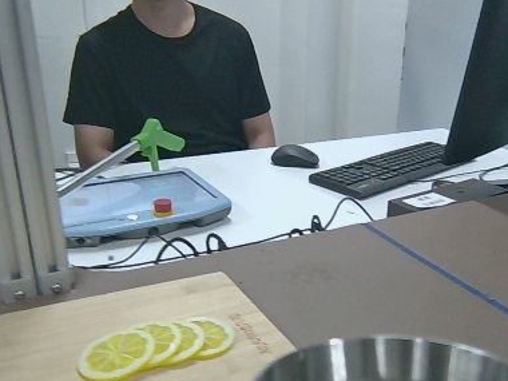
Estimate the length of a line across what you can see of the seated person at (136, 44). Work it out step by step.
Actual span ≈ 43.1 cm
Edge pixels: (74, 51), (247, 32)
Span in the image = √((247 - 74)² + (51 - 32)²) = 174 px
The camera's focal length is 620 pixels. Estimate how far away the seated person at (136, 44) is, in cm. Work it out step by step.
Depth = focal length × actual span / span in the image = 620 × 43.1 / 174 = 153.6 cm
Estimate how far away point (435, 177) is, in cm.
135.7
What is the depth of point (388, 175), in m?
1.279
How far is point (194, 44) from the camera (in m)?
1.561
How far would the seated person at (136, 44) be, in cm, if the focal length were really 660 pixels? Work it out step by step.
Depth = focal length × actual span / span in the image = 660 × 43.1 / 174 = 163.5 cm
